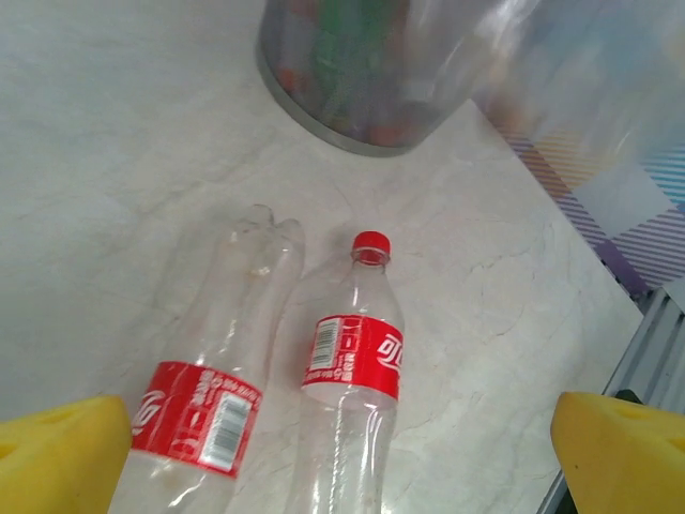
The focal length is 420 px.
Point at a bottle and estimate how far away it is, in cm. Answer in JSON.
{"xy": [350, 386], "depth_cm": 24.9}
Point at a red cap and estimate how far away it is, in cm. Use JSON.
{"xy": [369, 240], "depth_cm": 32.5}
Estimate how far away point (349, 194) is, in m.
0.395
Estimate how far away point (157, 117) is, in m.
0.341
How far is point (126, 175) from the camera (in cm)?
30.8
